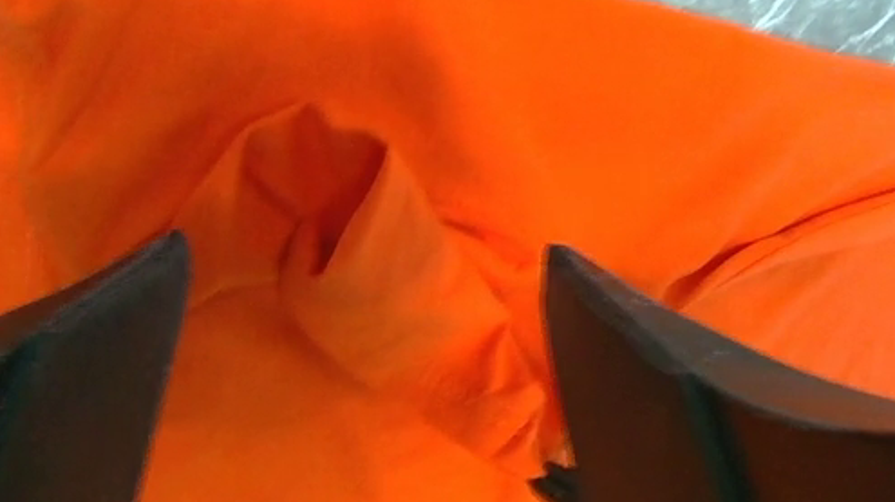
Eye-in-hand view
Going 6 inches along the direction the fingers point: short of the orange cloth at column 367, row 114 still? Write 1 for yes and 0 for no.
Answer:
0
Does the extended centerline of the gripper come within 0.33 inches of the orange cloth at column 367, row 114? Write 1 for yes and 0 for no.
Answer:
0
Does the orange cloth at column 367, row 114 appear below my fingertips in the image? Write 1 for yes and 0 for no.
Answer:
0
